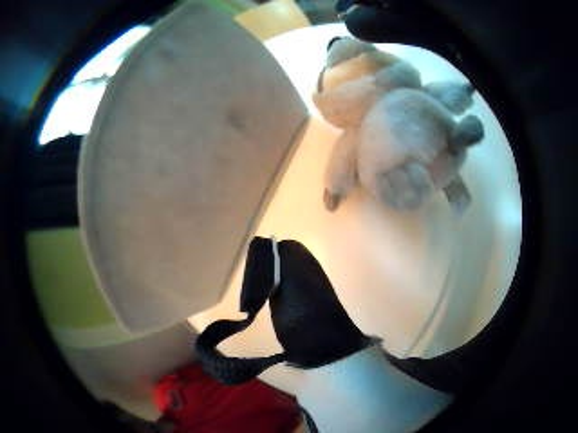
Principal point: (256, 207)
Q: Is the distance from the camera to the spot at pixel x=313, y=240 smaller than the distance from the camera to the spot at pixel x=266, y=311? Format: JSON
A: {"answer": true}
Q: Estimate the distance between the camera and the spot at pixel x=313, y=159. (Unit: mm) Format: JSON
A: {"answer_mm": 157}
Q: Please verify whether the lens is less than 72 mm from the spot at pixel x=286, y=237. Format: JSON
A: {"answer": false}
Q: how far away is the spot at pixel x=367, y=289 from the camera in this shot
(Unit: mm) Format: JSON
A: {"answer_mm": 115}
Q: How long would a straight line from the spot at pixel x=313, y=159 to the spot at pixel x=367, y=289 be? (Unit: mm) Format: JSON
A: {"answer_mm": 166}
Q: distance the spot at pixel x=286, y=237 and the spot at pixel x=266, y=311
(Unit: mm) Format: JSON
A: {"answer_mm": 126}
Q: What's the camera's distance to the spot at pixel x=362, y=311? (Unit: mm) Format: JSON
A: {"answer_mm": 113}
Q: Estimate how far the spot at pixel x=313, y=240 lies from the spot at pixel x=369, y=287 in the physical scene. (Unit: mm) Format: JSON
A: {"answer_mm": 88}
